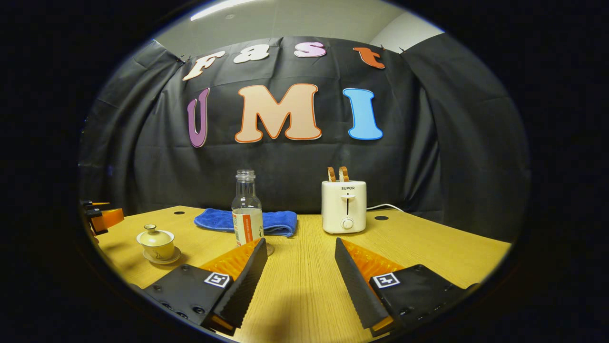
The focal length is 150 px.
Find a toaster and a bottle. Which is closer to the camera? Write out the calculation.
Toaster: pixel (343, 194), depth ≈ 36.4 cm
Bottle: pixel (246, 206), depth ≈ 25.5 cm
Comparison: 25.5 < 36.4
Closer to the camera: bottle
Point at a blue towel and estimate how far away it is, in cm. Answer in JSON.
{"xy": [214, 219], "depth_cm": 41.5}
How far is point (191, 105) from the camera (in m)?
0.59
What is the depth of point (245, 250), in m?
0.11
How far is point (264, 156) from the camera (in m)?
0.59
